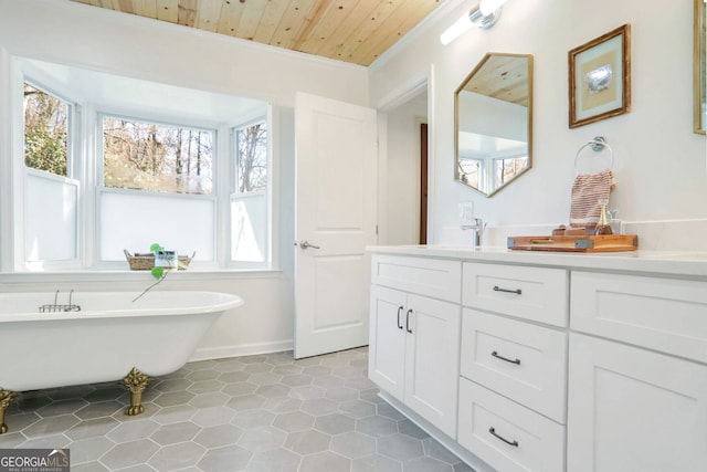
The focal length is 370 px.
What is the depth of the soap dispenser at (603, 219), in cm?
143.6
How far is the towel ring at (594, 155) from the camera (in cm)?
154.1
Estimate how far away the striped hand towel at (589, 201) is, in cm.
151.4
